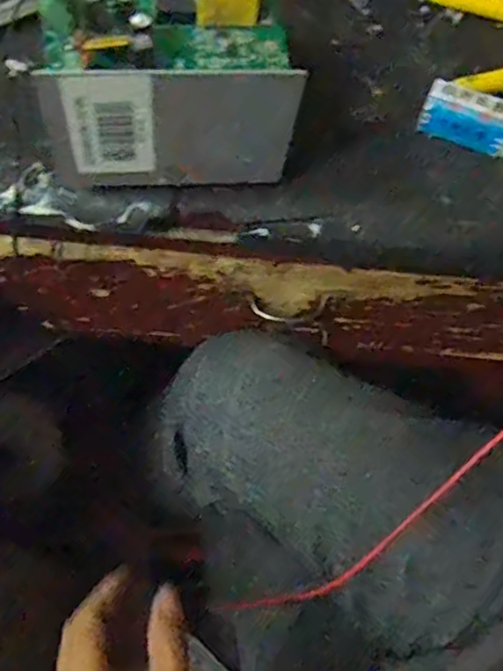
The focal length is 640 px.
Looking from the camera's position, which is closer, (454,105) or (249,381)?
(454,105)

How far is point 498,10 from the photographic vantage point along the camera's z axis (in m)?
0.386

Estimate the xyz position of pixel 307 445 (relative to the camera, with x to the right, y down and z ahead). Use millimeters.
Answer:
(37, 73, 431)

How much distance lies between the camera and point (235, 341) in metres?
0.435

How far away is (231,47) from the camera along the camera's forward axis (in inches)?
11.14

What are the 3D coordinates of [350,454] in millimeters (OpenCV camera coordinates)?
(65, 78, 432)

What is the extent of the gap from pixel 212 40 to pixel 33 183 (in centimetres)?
11.6

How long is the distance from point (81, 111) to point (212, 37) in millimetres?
71

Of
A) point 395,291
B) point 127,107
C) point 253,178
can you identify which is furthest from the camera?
point 395,291

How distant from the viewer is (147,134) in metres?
0.277

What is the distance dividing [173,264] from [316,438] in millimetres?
149

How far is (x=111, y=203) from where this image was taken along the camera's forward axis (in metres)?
0.331

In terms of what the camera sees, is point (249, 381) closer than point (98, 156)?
No

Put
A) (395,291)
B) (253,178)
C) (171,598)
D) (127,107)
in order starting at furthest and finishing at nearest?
(395,291) → (171,598) → (253,178) → (127,107)

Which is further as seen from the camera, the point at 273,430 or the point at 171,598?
the point at 273,430

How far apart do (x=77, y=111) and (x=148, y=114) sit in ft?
0.095

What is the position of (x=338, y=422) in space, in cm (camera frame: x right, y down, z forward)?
(5.8, 5.8, 43.5)

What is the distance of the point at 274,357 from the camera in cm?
43.7

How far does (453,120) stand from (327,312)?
5.81 inches

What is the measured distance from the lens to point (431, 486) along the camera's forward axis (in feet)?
1.392

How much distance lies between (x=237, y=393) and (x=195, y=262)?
9.4 cm

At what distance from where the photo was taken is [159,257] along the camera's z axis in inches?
15.42

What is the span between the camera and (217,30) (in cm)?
28.4
